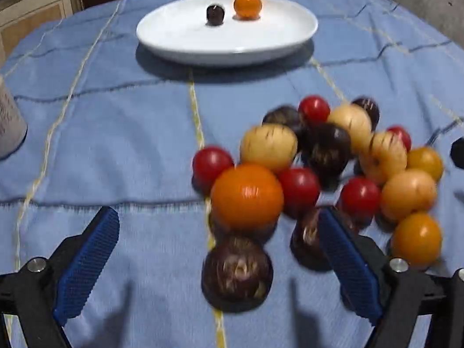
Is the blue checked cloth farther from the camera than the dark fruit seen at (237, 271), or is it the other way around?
The blue checked cloth is further away.
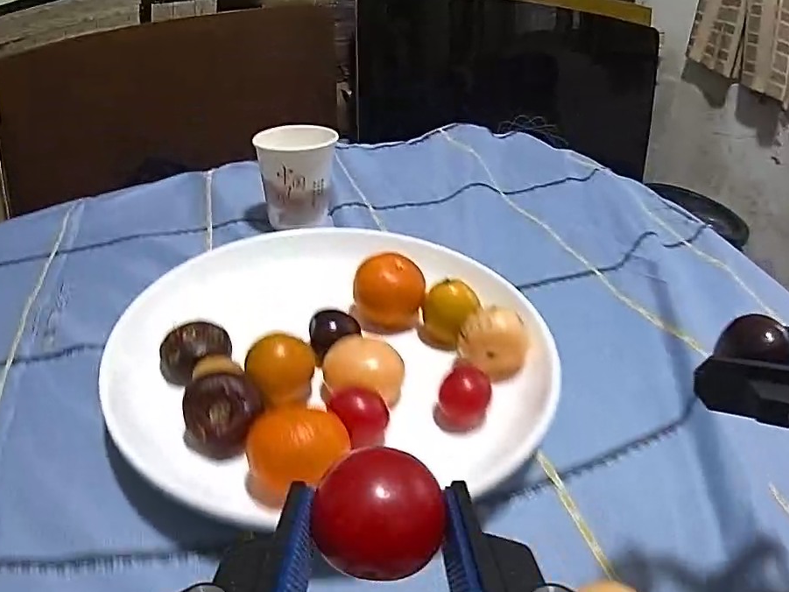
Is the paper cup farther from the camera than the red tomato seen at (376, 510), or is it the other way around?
The paper cup is further away.
